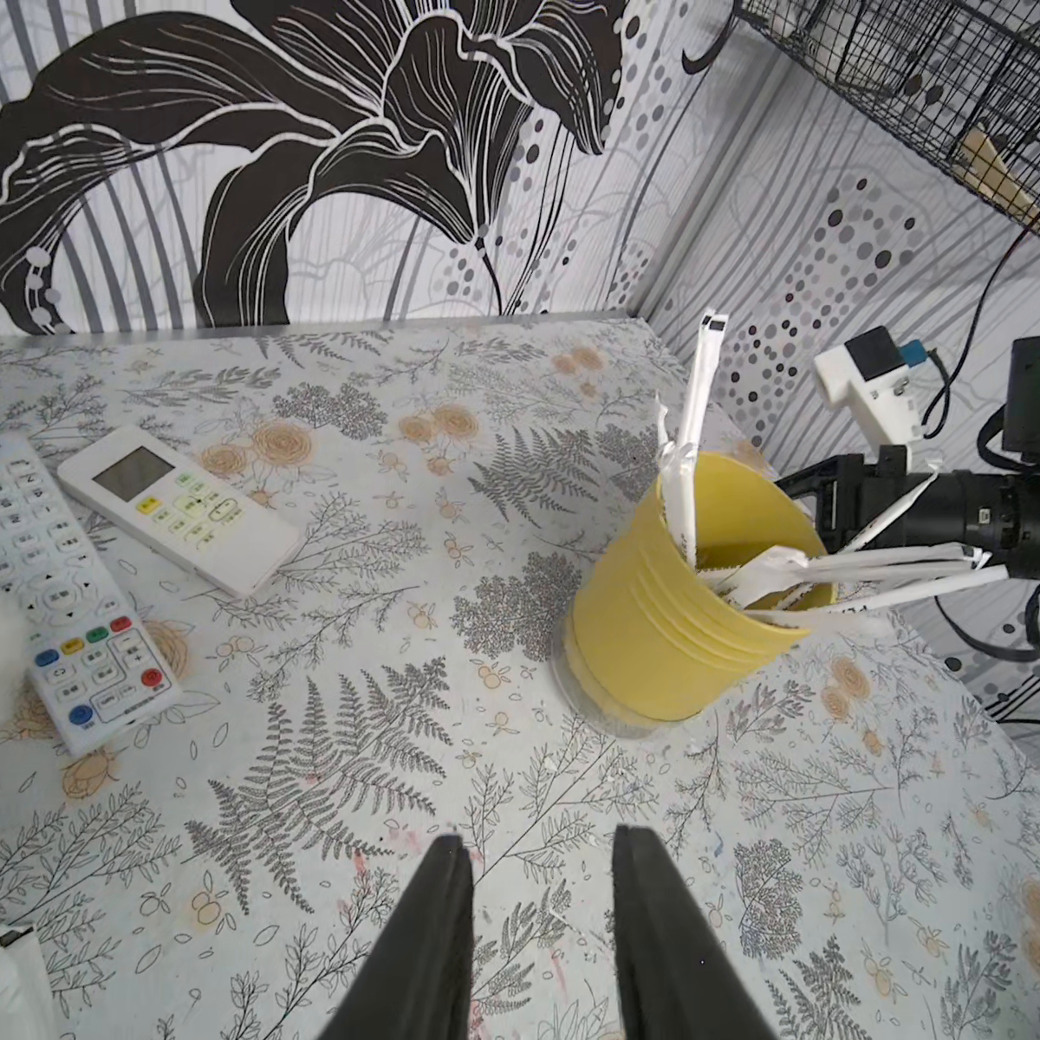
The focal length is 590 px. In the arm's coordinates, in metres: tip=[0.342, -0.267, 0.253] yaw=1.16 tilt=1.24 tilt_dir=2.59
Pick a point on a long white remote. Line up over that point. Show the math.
Long white remote: at (101, 677)
Going straight down, the gripper lands at: (324, 1008)
Gap right in the image ~ -0.134 m
Gap up in the image ~ 0.113 m
Image right, in the arm's axes = (cos(yaw), sin(yaw)) = (cos(1.16), sin(1.16)) = (0.399, 0.917)
Image up, in the arm's axes = (-sin(yaw), cos(yaw)) = (-0.917, 0.399)
Move = gap right * image right + gap up * image up = -0.134 * (0.399, 0.917) + 0.113 * (-0.917, 0.399) = (-0.157, -0.078) m
Target = tip + move = (0.342, -0.267) + (-0.157, -0.078) = (0.185, -0.345) m
Length of the move = sqrt((-0.157)**2 + (-0.078)**2) = 0.175 m
Lined up before the move (within 0.02 m)? 0.175 >= 0.02, so no
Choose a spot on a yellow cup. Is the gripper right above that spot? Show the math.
Yellow cup: at (656, 644)
Going straight down, the gripper lands at: (324, 1008)
Gap right in the image ~ 0.129 m
Gap up in the image ~ 0.145 m
Image right, in the arm's axes = (cos(yaw), sin(yaw)) = (cos(1.16), sin(1.16)) = (0.399, 0.917)
Image up, in the arm's axes = (-sin(yaw), cos(yaw)) = (-0.917, 0.399)
Move = gap right * image right + gap up * image up = 0.129 * (0.399, 0.917) + 0.145 * (-0.917, 0.399) = (-0.081, 0.176) m
Target = tip + move = (0.342, -0.267) + (-0.081, 0.176) = (0.261, -0.091) m
Length of the move = sqrt((-0.081)**2 + 0.176**2) = 0.194 m
Lined up (within 0.02 m)? 0.194 >= 0.02, so no
